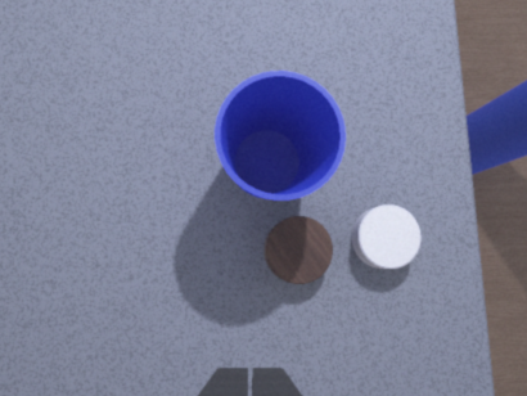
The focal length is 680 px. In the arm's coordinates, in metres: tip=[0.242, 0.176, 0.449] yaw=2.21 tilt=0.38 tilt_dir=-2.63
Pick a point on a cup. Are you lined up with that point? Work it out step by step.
Cup: pixel (279, 135)
Spot straight below the gripper: (225, 293)
Error right in the picture ≈ 0.038 m
Error up in the picture ≈ 0.113 m
Picture right, in the arm's axes = (cos(yaw), sin(yaw)) = (cos(2.21), sin(2.21)) = (-0.597, 0.803)
Picture up, in the arm's axes = (-sin(yaw), cos(yaw)) = (-0.803, -0.597)
Move = error right * picture right + error up * picture up = 0.038 * (-0.597, 0.803) + 0.113 * (-0.803, -0.597) = (-0.113, -0.037) m
Goal = tip + move = (0.242, 0.176) + (-0.113, -0.037) = (0.129, 0.139) m
Length of the move = sqrt((-0.113)^2 + (-0.037)^2) = 0.119 m
Lined up (within 0.02 m)? 0.119 >= 0.02, so no
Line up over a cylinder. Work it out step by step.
Cylinder: pixel (298, 250)
Spot straight below the gripper: (225, 293)
Error right in the picture ≈ 0.049 m
Error up in the picture ≈ 0.031 m
Picture right, in the arm's axes = (cos(yaw), sin(yaw)) = (cos(2.21), sin(2.21)) = (-0.597, 0.803)
Picture up, in the arm's axes = (-sin(yaw), cos(yaw)) = (-0.803, -0.597)
Move = error right * picture right + error up * picture up = 0.049 * (-0.597, 0.803) + 0.031 * (-0.803, -0.597) = (-0.054, 0.021) m
Goal = tip + move = (0.242, 0.176) + (-0.054, 0.021) = (0.188, 0.197) m
Length of the move = sqrt((-0.054)^2 + 0.021^2) = 0.058 m
Lined up to begin with (within 0.02 m)? 0.058 >= 0.02, so no
